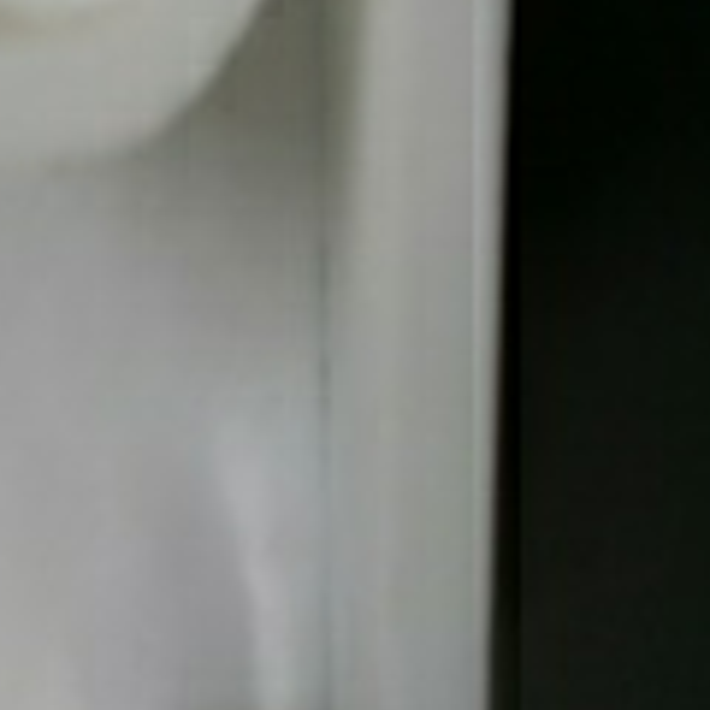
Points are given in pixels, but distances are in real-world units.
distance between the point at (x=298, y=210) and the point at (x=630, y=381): 31 millimetres.
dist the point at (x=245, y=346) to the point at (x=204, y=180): 9 millimetres.
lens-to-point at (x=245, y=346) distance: 80 millimetres.
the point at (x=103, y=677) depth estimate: 84 millimetres.
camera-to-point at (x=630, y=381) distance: 86 millimetres.
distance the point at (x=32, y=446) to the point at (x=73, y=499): 4 millimetres.
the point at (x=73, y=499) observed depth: 80 millimetres.
